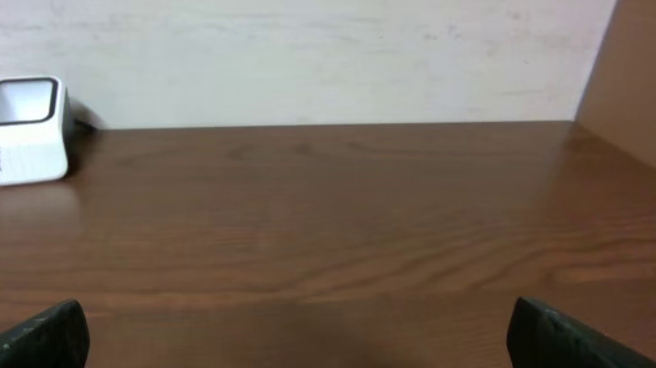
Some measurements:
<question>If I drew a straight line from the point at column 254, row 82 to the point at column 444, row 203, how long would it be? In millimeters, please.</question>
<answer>Approximately 295 millimeters.</answer>
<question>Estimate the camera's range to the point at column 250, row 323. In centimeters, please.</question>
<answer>I'd say 29.5 centimeters.</answer>
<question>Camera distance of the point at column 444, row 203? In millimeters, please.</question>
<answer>Maybe 452 millimeters.</answer>
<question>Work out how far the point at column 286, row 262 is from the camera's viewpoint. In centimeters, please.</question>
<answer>It's about 35.4 centimeters away.</answer>
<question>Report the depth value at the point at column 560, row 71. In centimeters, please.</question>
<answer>The depth is 63.8 centimeters.</answer>
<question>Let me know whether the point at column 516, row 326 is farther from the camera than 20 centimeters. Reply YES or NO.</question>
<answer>NO</answer>
